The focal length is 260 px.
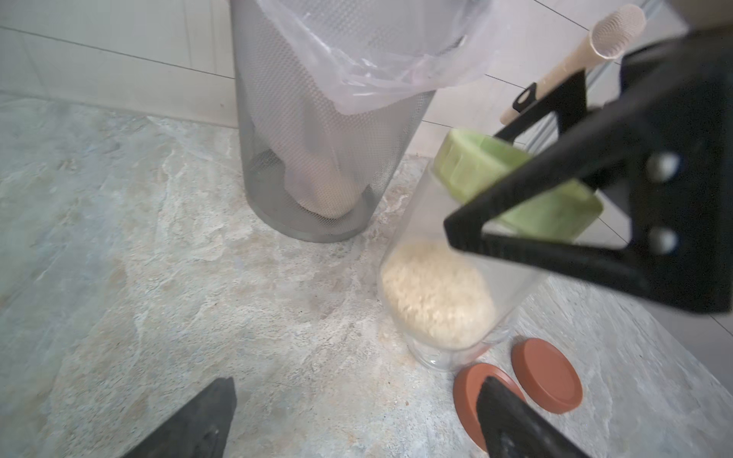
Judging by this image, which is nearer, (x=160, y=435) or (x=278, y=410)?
(x=160, y=435)

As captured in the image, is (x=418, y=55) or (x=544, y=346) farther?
(x=544, y=346)

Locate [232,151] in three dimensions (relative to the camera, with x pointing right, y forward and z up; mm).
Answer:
(-204, 422, 137)

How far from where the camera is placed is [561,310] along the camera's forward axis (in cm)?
42.2

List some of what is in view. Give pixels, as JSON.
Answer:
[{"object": "grey mesh bin", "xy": [316, 158]}]

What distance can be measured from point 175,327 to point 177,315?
0.44 inches

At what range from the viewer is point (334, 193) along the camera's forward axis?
13.53 inches

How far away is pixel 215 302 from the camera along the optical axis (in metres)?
0.263

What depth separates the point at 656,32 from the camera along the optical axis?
1.890 feet

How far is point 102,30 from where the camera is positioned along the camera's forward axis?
1.272 ft

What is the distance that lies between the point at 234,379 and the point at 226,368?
0.038ft

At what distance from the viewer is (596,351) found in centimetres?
39.3

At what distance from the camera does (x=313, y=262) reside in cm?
33.1

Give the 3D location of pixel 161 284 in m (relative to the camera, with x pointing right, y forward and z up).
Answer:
(-0.196, 0.259, -0.042)

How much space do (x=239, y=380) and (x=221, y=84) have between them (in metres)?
0.464

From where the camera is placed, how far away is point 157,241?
0.287 metres

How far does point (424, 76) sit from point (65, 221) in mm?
387

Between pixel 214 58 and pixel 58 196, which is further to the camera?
pixel 214 58
